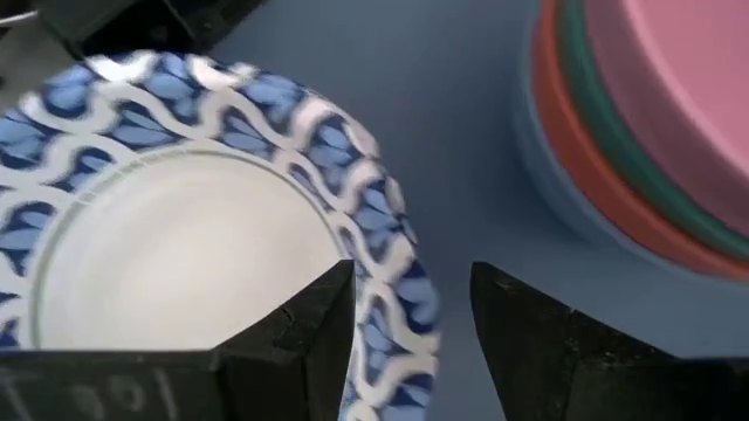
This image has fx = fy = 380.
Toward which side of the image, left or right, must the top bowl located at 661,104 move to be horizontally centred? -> left
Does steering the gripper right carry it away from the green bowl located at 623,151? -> no
